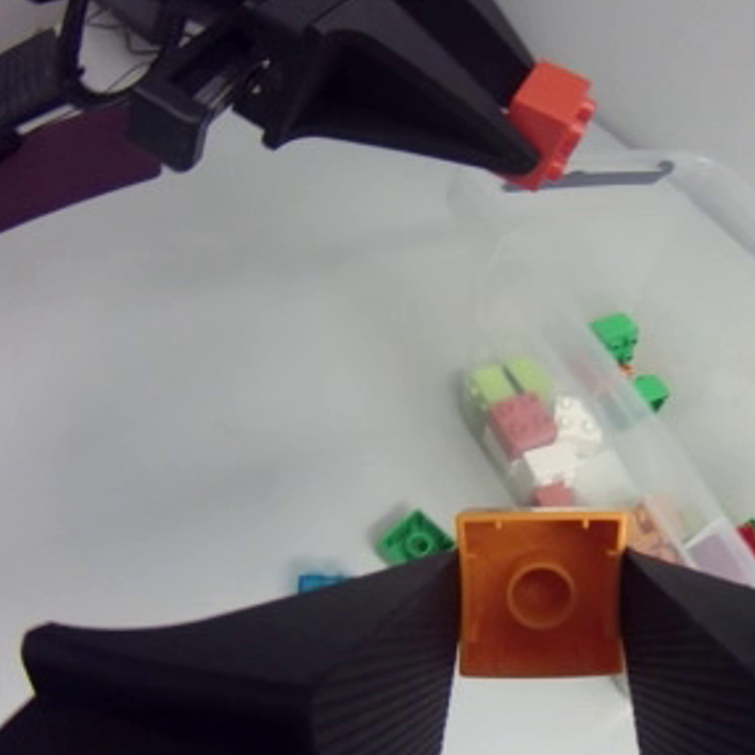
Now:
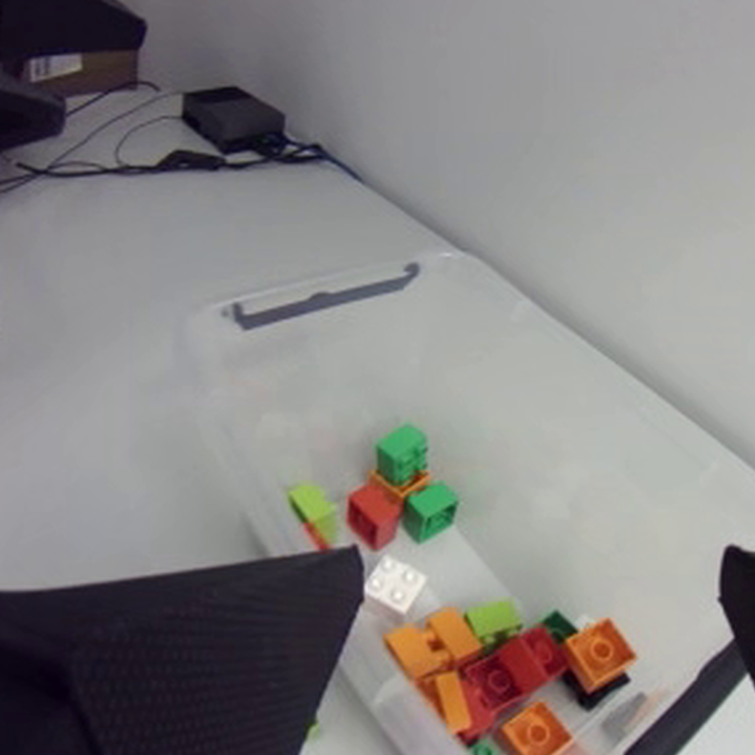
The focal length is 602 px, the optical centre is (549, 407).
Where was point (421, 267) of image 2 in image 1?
[673, 166]
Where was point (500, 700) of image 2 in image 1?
hidden
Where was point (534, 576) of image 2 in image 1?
[733, 479]
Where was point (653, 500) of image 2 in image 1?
out of view
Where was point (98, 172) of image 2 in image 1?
hidden
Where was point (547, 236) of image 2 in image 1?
[741, 165]
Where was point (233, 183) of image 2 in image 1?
hidden
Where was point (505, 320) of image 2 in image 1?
[749, 228]
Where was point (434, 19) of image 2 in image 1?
out of view
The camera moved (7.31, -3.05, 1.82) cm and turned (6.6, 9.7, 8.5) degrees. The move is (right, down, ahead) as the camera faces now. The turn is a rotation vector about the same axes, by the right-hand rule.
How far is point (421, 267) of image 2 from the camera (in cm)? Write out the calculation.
Match in image 1: (673, 166)
Lens distortion: too large to triangulate
Depth by eye ≈ 35.3 cm
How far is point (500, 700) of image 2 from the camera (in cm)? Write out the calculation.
Match in image 1: hidden, so can't triangulate
Depth by eye ≈ 31.5 cm
